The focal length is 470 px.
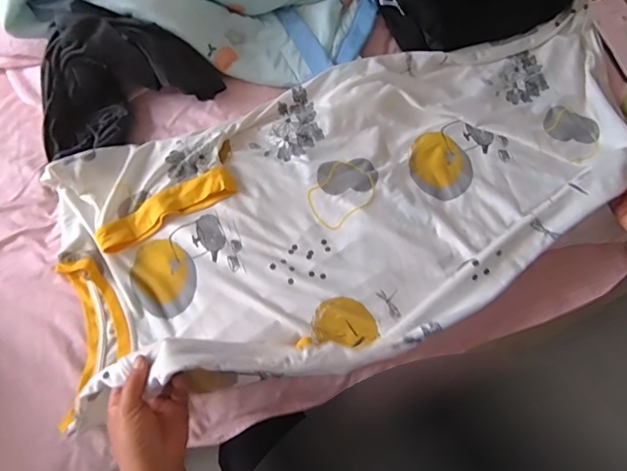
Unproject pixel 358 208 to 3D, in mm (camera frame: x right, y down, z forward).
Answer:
(61, -37, 638)

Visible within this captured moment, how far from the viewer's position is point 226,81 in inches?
28.22

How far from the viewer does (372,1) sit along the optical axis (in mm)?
773

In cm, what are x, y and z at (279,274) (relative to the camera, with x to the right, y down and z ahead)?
(-4.3, 5.0, 61.0)

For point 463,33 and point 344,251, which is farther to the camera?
point 463,33

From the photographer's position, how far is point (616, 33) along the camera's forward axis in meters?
0.735

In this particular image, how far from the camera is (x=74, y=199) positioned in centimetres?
65.9

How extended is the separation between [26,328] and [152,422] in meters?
0.265

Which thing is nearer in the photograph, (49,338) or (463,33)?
(49,338)

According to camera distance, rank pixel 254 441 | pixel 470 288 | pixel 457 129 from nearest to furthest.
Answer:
pixel 470 288 < pixel 254 441 < pixel 457 129

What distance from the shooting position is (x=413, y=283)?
60.4 centimetres

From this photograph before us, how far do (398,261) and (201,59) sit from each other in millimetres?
410

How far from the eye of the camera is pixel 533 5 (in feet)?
2.304

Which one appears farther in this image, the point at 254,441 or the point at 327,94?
the point at 327,94

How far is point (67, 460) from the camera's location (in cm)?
59.0

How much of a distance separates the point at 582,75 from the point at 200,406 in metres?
0.716

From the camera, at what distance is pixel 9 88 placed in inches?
29.71

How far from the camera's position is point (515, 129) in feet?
2.235

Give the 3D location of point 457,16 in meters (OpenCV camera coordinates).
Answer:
(0.216, -0.328, 0.695)

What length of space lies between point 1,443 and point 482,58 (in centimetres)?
84.6

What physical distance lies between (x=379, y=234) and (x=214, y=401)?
0.295 metres

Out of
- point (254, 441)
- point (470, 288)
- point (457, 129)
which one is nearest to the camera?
point (470, 288)

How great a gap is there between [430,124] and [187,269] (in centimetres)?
40.4
